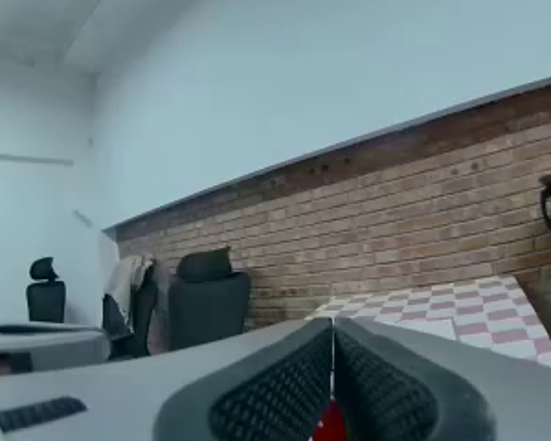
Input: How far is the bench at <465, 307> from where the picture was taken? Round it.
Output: Maybe 0.73 m.
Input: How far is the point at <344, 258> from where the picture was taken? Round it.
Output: Maybe 1.26 m.
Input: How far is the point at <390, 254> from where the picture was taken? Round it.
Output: Maybe 1.13 m.
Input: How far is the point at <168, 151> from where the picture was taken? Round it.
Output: Maybe 1.83 m.
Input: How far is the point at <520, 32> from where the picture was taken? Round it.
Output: Maybe 0.60 m.
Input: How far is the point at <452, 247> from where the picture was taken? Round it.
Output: Maybe 0.97 m.
